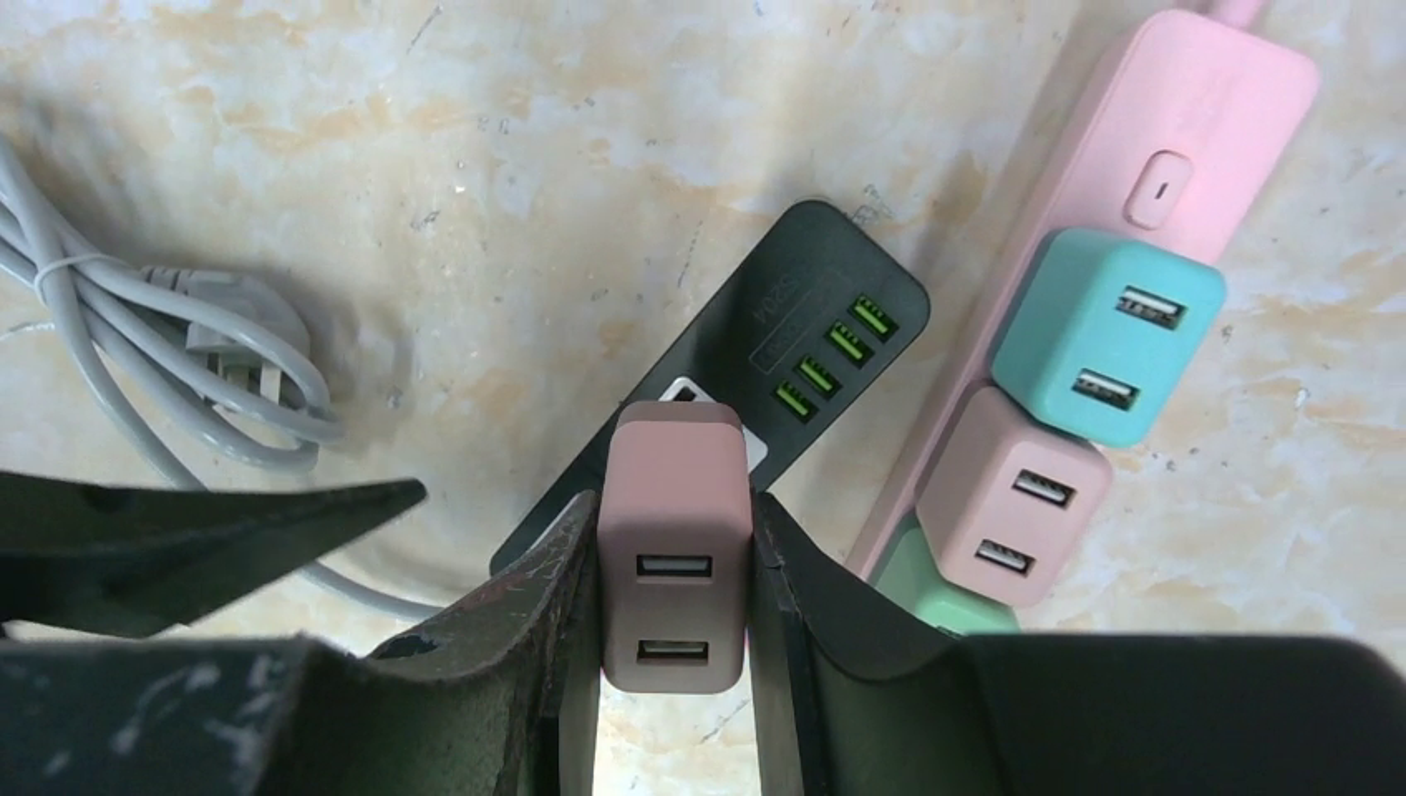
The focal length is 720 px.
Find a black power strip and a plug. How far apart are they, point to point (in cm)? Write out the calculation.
Black power strip: pixel (813, 315), depth ≈ 19.5 cm
Plug: pixel (1119, 302), depth ≈ 14.3 cm
Gap across the image ≈ 5.4 cm
Depth gap = 19.5 - 14.3 = 5.2 cm
Straight-line distance = √(gap across the image² + depth gap²) = √(5.4² + 5.2²) = 7.5 cm
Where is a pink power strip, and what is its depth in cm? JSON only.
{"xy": [1197, 95], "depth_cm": 16.8}
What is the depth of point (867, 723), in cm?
4.7
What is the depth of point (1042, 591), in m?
0.160
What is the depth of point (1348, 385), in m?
0.206
